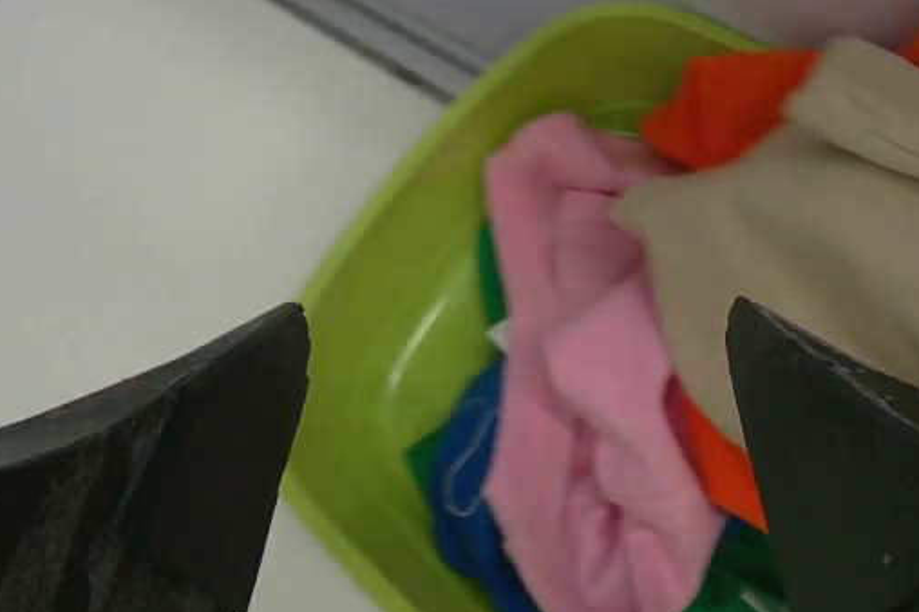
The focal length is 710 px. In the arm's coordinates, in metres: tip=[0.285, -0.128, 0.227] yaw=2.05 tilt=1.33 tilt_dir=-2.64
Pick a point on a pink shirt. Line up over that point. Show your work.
Pink shirt: pixel (574, 397)
Going straight down, the gripper lands at: (560, 433)
Error right in the image ≈ 0.007 m
Error up in the image ≈ 0.007 m
Image right, in the arm's axes = (cos(yaw), sin(yaw)) = (cos(2.05), sin(2.05)) = (-0.461, 0.887)
Image up, in the arm's axes = (-sin(yaw), cos(yaw)) = (-0.887, -0.461)
Move = error right × image right + error up × image up = 0.007 × (-0.461, 0.887) + 0.007 × (-0.887, -0.461) = (-0.009, 0.003) m
Target = tip + move = (0.285, -0.128) + (-0.009, 0.003) = (0.276, -0.125) m
Length of the move = √((-0.009)² + 0.003²) = 0.009 m
Already lined up (within 0.02 m)? 0.009 < 0.02, so yes
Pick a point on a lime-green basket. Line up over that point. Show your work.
Lime-green basket: pixel (411, 252)
Going straight down, the gripper lands at: (560, 433)
Error right in the image ≈ -0.072 m
Error up in the image ≈ 0.091 m
Image right, in the arm's axes = (cos(yaw), sin(yaw)) = (cos(2.05), sin(2.05)) = (-0.461, 0.887)
Image up, in the arm's axes = (-sin(yaw), cos(yaw)) = (-0.887, -0.461)
Move = error right × image right + error up × image up = -0.072 × (-0.461, 0.887) + 0.091 × (-0.887, -0.461) = (-0.048, -0.106) m
Target = tip + move = (0.285, -0.128) + (-0.048, -0.106) = (0.237, -0.234) m
Length of the move = √((-0.048)² + (-0.106)²) = 0.116 m
Already lined up (within 0.02 m)? 0.116 ≥ 0.02, so no
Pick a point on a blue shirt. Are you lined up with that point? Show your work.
Blue shirt: pixel (474, 506)
Going straight down, the gripper lands at: (560, 433)
Error right in the image ≈ -0.034 m
Error up in the image ≈ -0.026 m
Image right, in the arm's axes = (cos(yaw), sin(yaw)) = (cos(2.05), sin(2.05)) = (-0.461, 0.887)
Image up, in the arm's axes = (-sin(yaw), cos(yaw)) = (-0.887, -0.461)
Move = error right × image right + error up × image up = -0.034 × (-0.461, 0.887) + (-0.026) × (-0.887, -0.461) = (0.039, -0.018) m
Target = tip + move = (0.285, -0.128) + (0.039, -0.018) = (0.324, -0.146) m
Length of the move = √(0.039² + (-0.018)²) = 0.043 m
Lined up (within 0.02 m)? 0.043 ≥ 0.02, so no
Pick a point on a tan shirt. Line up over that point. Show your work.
Tan shirt: pixel (863, 234)
Going straight down, the gripper lands at: (560, 433)
Error right in the image ≈ 0.097 m
Error up in the image ≈ 0.042 m
Image right, in the arm's axes = (cos(yaw), sin(yaw)) = (cos(2.05), sin(2.05)) = (-0.461, 0.887)
Image up, in the arm's axes = (-sin(yaw), cos(yaw)) = (-0.887, -0.461)
Move = error right × image right + error up × image up = 0.097 × (-0.461, 0.887) + 0.042 × (-0.887, -0.461) = (-0.082, 0.067) m
Target = tip + move = (0.285, -0.128) + (-0.082, 0.067) = (0.203, -0.061) m
Length of the move = √((-0.082)² + 0.067²) = 0.106 m
Already lined up (within 0.02 m)? 0.106 ≥ 0.02, so no
